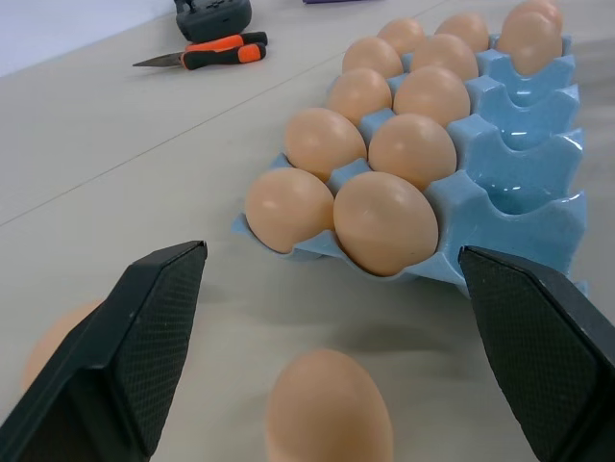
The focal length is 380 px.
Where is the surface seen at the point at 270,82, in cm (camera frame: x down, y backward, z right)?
(-14.8, -37.3, -3.7)

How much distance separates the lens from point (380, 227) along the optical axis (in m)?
0.139

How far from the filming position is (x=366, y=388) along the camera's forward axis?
0.110 metres

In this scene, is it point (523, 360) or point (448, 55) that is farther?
point (448, 55)

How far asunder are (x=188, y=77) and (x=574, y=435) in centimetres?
45.2

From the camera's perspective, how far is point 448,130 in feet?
0.617

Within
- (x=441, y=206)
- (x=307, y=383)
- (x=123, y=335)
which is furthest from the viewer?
(x=441, y=206)

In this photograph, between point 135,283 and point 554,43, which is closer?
point 135,283

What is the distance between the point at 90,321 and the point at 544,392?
0.080m

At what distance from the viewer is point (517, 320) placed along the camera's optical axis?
75 millimetres

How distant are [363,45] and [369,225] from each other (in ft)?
0.532

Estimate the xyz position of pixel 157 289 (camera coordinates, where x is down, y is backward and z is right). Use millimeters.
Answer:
(11, -70, -28)

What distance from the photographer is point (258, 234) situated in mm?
161

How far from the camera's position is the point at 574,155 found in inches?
6.58

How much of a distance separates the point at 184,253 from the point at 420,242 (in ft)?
0.289

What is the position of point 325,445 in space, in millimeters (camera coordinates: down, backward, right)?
(55, -98, 5)

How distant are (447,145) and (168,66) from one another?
1.312ft

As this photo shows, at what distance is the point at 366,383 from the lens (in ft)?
0.369

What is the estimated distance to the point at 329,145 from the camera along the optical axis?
184mm

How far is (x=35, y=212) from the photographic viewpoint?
267 mm

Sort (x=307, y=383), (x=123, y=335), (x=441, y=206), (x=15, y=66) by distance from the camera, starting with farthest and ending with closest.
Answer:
(x=15, y=66)
(x=441, y=206)
(x=307, y=383)
(x=123, y=335)

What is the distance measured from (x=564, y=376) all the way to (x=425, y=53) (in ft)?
0.731
